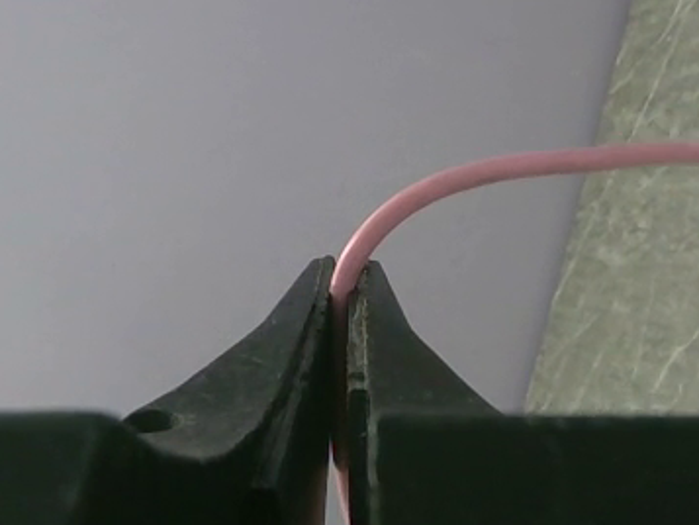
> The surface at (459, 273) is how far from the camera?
83.1 centimetres.
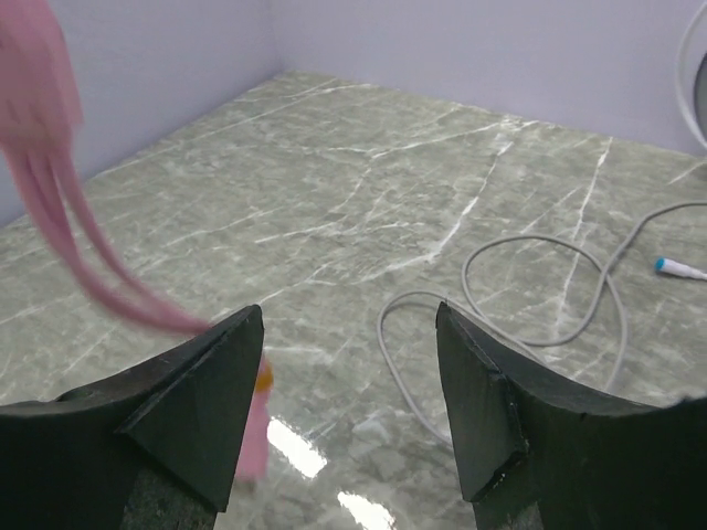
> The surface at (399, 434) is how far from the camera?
28.2 centimetres.
